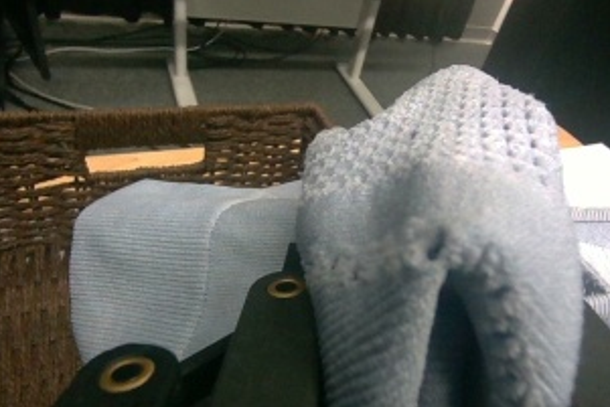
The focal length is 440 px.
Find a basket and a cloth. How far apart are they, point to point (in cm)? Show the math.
Basket: at (7, 185), depth ≈ 28.7 cm
Cloth: at (440, 256), depth ≈ 6.0 cm
Difference across the image ≈ 23.7 cm
Depth difference = 28.7 - 6.0 = 22.7 cm
Straight-line distance = √(difference across the image² + depth difference²) = √(23.7² + 22.7²) = 32.8 cm
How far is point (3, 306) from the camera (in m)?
0.292
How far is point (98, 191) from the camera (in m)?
0.319
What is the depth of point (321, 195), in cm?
8.0
